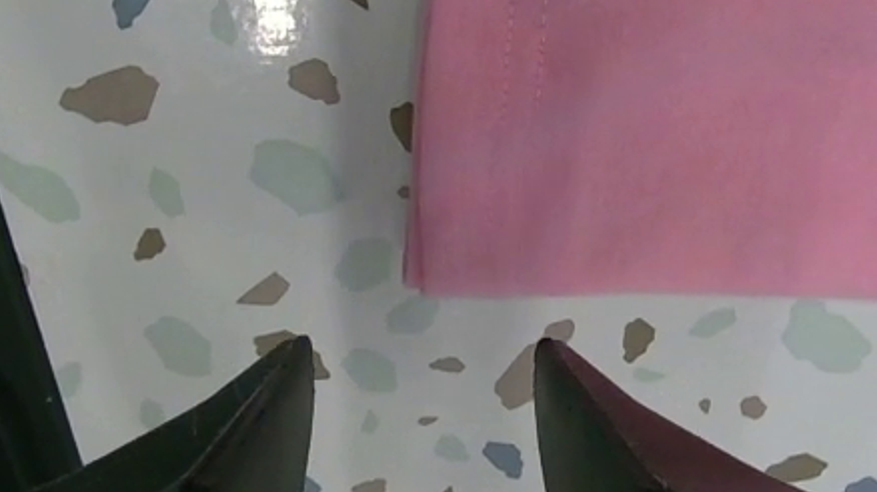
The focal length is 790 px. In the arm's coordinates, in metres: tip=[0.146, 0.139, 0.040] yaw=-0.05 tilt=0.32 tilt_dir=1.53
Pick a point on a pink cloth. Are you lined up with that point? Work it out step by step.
Pink cloth: at (739, 43)
Where the gripper would land: (423, 259)
Offset right in the picture ≈ 0.062 m
Offset up in the picture ≈ 0.050 m
Picture right, in the arm's axes = (cos(yaw), sin(yaw)) = (cos(-0.05), sin(-0.05)) = (0.999, -0.050)
Picture up, in the arm's axes = (-sin(yaw), cos(yaw)) = (0.050, 0.999)
Move = offset right * picture right + offset up * picture up = 0.062 * (0.999, -0.050) + 0.050 * (0.050, 0.999) = (0.064, 0.047) m
New position = tip + move = (0.146, 0.139) + (0.064, 0.047) = (0.210, 0.186) m
Length of the move = sqrt(0.064^2 + 0.047^2) = 0.079 m
Lined up (within 0.02 m)? 0.079 >= 0.02, so no
